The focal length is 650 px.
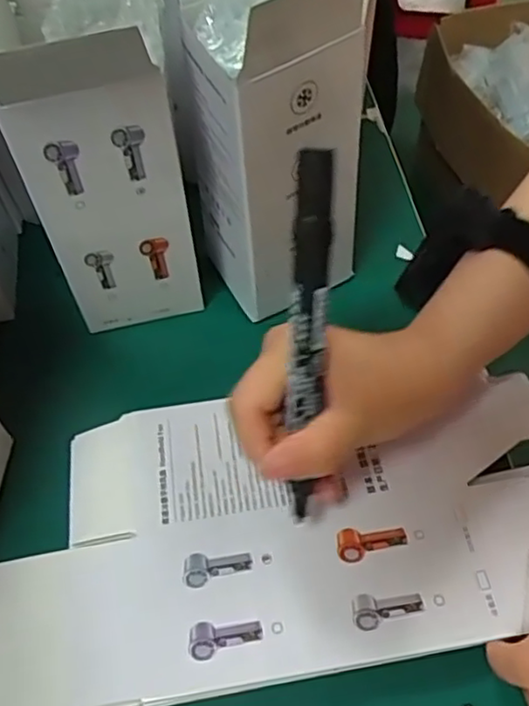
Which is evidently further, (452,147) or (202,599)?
(452,147)

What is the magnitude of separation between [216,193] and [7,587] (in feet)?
0.719

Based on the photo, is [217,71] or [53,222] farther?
[53,222]

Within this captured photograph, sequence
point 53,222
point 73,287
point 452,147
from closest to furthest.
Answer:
point 53,222
point 73,287
point 452,147

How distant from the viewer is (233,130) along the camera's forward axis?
28.6 centimetres

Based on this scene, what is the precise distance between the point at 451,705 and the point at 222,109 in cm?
27.3

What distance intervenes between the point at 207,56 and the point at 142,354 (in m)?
0.186

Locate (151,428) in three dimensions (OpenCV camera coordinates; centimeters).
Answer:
(-5.9, 4.0, 34.3)

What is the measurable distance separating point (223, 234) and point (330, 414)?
150mm

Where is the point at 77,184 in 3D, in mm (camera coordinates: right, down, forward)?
(-87, -78, 299)

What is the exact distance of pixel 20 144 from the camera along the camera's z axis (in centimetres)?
27.4

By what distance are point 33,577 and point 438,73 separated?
137.1cm

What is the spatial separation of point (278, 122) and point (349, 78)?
0.139ft

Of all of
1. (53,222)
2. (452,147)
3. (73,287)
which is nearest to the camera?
(53,222)

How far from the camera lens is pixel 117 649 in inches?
11.11

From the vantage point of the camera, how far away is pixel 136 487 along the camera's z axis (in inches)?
12.80

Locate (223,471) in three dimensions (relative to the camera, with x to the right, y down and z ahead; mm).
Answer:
(-21, 59, 329)

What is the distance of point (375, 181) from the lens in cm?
38.5

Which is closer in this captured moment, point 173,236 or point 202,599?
point 202,599

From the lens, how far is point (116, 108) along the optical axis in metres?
0.274

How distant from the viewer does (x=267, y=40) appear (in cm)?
24.9

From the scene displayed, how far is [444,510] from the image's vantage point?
0.314 metres

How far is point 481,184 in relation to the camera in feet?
4.567
